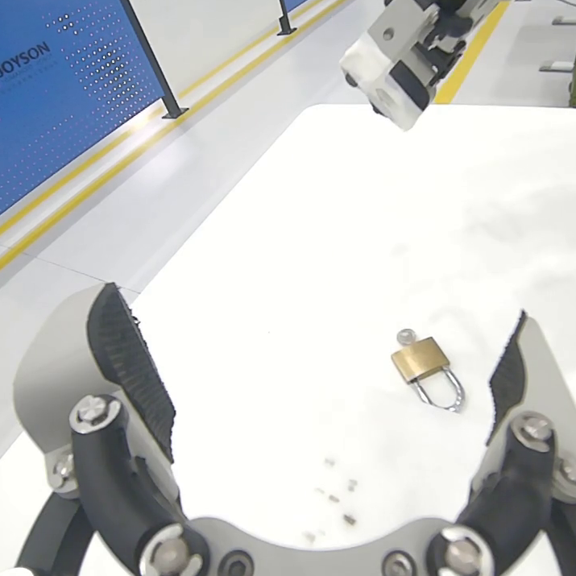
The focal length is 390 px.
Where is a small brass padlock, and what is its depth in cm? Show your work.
Location: (420, 358)
Edges: (399, 331), (455, 412)
Size in pixels = sqrt((455 - 399)^2 + (412 - 331)^2) = 98 px
Real size: about 9.4 cm
Distance from the camera = focal length * real size / size in pixels = 390 * 9.4 / 98 = 37.4 cm
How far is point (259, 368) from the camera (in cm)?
39.5
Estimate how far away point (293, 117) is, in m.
2.203
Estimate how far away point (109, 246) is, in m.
1.689
